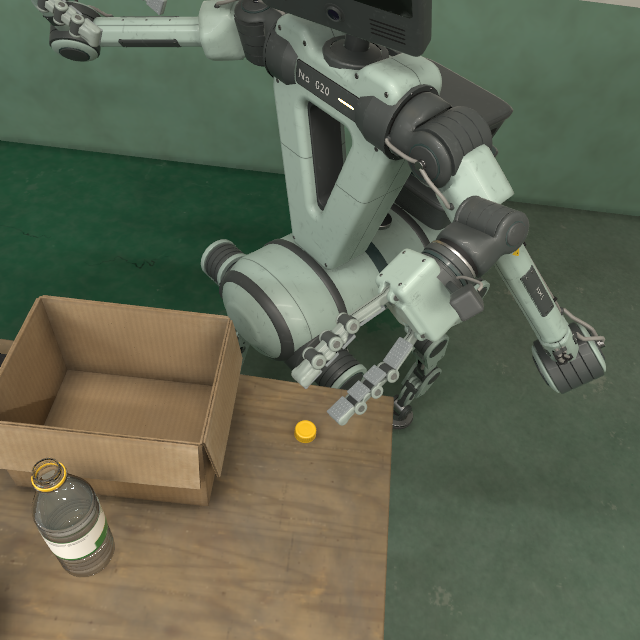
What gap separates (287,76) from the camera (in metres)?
0.993

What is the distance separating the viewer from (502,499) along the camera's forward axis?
1.668 meters

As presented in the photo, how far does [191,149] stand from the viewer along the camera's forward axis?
2.491m

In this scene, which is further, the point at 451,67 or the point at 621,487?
the point at 451,67

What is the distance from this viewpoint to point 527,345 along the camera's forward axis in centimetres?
204.5

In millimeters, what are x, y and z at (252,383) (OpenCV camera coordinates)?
(-103, 96, 930)

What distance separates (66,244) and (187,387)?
1.479m

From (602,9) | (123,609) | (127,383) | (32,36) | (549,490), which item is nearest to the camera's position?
(123,609)

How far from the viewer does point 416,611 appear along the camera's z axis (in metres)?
1.457

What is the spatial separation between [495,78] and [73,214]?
161.0 centimetres

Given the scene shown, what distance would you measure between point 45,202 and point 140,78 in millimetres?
584

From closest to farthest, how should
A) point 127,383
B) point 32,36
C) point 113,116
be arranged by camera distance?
point 127,383 → point 32,36 → point 113,116

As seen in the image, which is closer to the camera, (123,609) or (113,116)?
(123,609)

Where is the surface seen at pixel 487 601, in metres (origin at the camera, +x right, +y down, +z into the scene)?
(0.407, 0.684, 1.487)

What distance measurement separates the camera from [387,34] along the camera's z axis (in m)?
0.808

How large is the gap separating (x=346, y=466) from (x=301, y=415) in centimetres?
10.2

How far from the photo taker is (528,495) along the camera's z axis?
168.3 centimetres

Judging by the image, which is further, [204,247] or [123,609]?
[204,247]

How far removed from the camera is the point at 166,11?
6.846ft

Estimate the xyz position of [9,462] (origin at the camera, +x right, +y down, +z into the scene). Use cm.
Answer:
(-36.1, 16.6, 71.2)

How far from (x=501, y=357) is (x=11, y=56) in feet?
6.744

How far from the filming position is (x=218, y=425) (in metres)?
0.730

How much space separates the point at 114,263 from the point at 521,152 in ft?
5.222
